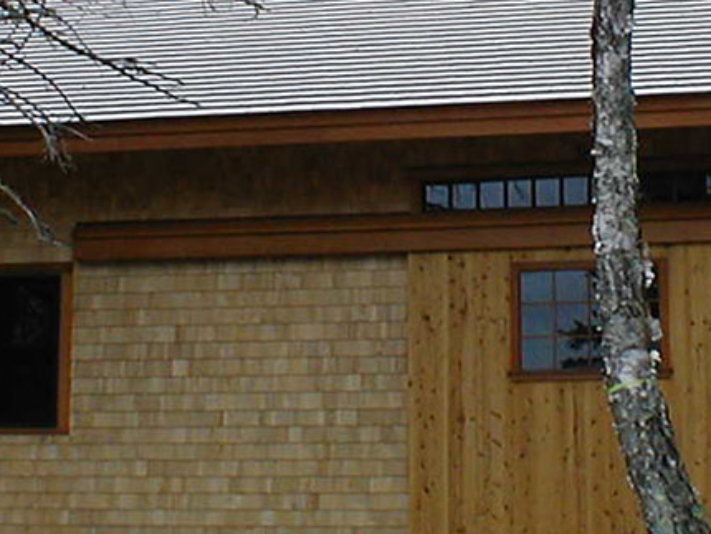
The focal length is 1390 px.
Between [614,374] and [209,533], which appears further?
[209,533]

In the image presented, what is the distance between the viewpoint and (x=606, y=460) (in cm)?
947

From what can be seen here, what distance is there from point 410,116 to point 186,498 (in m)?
3.21

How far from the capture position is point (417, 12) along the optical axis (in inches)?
454

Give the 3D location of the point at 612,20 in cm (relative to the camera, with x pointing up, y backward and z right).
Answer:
(118, -656, 123)

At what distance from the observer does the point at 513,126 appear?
30.3ft

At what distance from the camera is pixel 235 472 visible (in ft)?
33.2

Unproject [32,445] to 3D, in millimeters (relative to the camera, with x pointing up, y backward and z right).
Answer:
(-1312, -10484, -2369)

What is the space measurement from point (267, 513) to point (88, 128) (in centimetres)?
301

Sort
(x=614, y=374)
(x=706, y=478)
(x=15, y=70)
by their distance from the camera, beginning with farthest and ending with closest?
(x=15, y=70) → (x=706, y=478) → (x=614, y=374)

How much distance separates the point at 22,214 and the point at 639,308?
5.89 m

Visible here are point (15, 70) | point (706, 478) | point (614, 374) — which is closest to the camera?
point (614, 374)

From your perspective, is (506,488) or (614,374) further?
(506,488)

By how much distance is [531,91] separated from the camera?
933 cm

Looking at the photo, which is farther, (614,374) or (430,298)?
(430,298)

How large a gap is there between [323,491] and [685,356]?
272 centimetres

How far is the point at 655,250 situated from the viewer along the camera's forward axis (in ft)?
31.2

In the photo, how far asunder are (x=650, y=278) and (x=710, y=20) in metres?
4.69

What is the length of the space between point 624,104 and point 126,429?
5.18 metres

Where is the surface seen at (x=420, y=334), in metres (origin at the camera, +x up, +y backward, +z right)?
(-0.48, -9.83, 0.46)

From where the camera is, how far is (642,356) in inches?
247

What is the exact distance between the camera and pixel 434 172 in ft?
32.7

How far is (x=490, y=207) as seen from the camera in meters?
9.93
